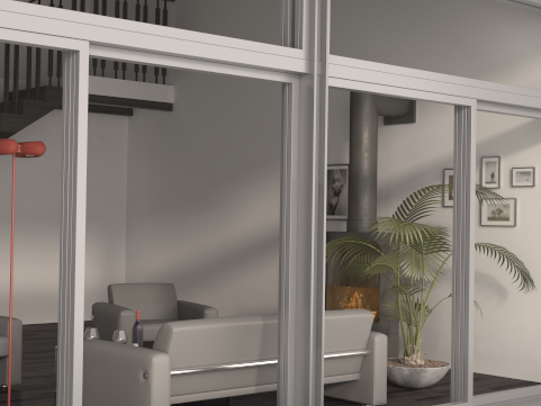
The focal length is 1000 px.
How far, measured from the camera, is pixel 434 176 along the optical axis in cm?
942

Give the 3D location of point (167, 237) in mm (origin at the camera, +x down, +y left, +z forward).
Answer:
(439, 1303, 12495)

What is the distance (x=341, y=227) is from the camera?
10.3 meters

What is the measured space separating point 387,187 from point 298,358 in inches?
161

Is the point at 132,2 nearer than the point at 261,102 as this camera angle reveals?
No

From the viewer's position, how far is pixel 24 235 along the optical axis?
39.9 feet

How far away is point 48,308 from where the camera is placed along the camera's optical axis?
1240cm

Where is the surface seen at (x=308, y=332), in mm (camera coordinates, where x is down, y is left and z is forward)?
(771, -227, 5958)

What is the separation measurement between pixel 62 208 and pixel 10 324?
1310 millimetres

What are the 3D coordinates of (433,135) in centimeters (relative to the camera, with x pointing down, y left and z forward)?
(-63, -153, 944)

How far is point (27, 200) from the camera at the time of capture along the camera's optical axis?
12.2 m

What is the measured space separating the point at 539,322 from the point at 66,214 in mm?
4970

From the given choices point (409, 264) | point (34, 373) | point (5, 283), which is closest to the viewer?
point (34, 373)

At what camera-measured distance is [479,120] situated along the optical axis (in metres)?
9.06

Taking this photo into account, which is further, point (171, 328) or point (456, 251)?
point (456, 251)

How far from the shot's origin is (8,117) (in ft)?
35.9

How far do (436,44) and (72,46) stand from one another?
5245 millimetres

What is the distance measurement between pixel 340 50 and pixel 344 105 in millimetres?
583

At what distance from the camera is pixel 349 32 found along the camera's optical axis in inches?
404

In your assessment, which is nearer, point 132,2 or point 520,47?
point 520,47

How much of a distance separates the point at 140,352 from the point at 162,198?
6757 millimetres

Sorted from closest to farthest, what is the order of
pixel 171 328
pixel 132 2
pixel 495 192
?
pixel 171 328
pixel 495 192
pixel 132 2

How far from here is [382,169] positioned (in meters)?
9.89
